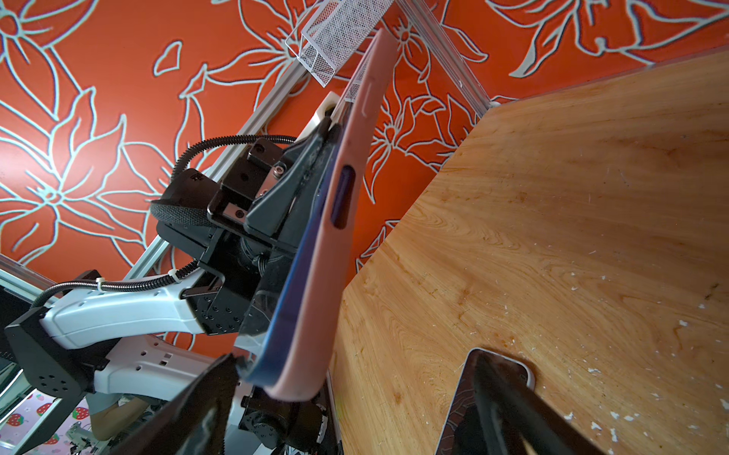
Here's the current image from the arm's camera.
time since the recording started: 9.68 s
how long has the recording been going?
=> it's been going for 9.68 s.
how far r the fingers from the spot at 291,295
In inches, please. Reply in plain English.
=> It's 1.9 inches.
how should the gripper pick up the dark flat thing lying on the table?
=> grip it gently by its two long side edges so it doesn't slip or get scratched.
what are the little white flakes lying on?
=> the wooden tabletop
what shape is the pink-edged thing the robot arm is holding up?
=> it's a flat, thin rectangle with rounded corners.
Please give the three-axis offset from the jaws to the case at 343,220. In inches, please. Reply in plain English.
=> The case at 343,220 is 0.1 inches left, 2.1 inches up and 0.2 inches forward.
